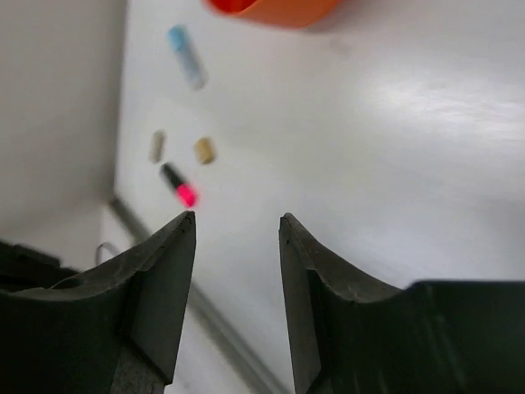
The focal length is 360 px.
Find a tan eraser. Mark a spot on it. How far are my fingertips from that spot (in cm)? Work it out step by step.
Where the fingertips would meet: pixel (236, 220), depth ~ 14.9 cm
Tan eraser: pixel (202, 147), depth ~ 50.3 cm
Forward = object depth - fingertip depth = 50.3 - 14.9 = 35.4 cm
Right of the fingertips ~ -6.1 cm
Down from the fingertips ~ -5.7 cm
Straight-line distance = sqrt(forward**2 + right**2 + down**2) = sqrt(35.4**2 + (-6.1)**2 + (-5.7)**2) = 36.4 cm
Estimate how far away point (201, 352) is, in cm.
56.2
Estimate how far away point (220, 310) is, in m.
0.519
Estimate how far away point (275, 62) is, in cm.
39.8
